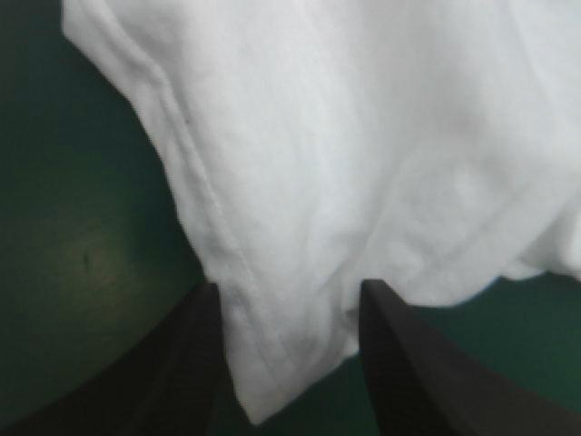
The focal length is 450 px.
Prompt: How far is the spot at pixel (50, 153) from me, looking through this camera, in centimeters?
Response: approx. 13.1 centimeters

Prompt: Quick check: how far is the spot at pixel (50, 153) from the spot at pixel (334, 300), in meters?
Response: approx. 0.093 meters

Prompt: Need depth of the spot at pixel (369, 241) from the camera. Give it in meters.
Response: approx. 0.138 meters

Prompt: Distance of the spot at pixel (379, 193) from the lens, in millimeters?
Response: approx. 138 millimeters

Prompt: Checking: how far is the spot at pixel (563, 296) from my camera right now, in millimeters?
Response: approx. 147 millimeters

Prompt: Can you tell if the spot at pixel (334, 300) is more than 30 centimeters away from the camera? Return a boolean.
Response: false

